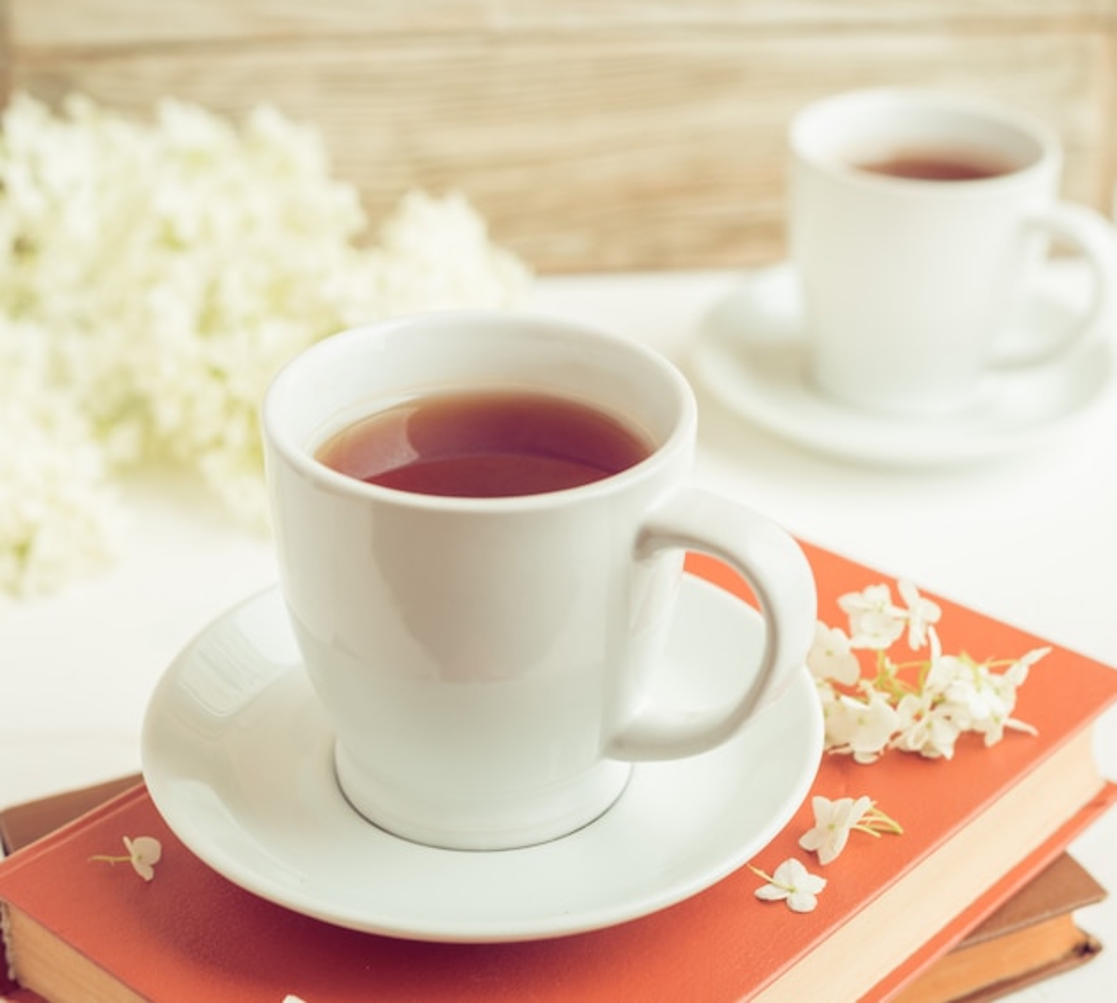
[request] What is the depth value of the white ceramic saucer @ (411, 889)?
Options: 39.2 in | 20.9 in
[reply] 20.9 in
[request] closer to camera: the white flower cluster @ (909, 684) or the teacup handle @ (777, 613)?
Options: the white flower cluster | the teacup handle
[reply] the teacup handle
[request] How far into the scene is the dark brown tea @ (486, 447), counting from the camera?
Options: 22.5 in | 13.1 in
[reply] 22.5 in
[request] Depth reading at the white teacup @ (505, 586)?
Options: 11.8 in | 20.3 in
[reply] 20.3 in
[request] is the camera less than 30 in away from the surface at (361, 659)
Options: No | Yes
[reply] Yes
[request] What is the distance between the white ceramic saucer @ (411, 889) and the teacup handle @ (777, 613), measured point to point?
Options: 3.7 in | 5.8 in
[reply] 3.7 in
